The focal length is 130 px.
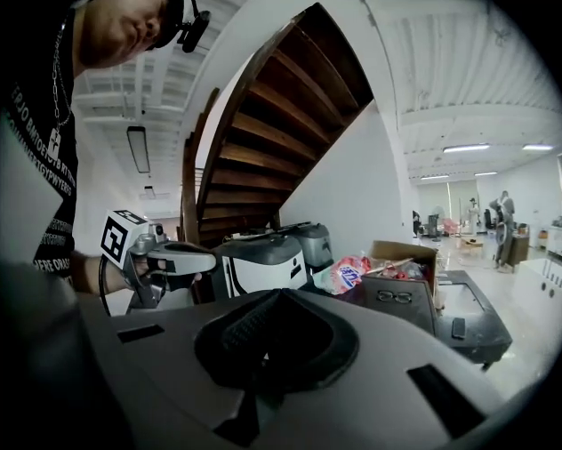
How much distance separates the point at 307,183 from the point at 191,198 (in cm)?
154.4

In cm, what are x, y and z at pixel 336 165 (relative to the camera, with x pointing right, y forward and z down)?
(70.1, 153.2, -74.6)

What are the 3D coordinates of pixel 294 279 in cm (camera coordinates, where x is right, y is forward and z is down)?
(9.0, 83.4, 35.7)

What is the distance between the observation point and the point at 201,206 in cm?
135.0

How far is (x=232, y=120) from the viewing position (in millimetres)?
783

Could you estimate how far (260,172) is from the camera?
1.538 metres

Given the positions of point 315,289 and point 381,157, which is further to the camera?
point 381,157

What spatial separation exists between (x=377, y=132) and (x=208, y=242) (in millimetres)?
2700

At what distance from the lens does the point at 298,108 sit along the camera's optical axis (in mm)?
1017

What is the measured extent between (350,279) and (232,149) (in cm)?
127.7

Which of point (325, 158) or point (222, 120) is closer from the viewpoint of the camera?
point (222, 120)

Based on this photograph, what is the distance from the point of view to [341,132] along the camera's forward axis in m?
1.375

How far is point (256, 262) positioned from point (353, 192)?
138.1 cm

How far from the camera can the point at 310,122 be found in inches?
45.86

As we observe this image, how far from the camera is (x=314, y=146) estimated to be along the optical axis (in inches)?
60.99

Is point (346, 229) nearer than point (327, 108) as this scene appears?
No

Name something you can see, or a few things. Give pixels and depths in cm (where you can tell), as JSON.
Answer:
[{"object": "wooden stair", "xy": [281, 130], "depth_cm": 117.1}, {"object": "dark machine", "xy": [413, 302]}]

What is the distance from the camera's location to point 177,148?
5.694 ft
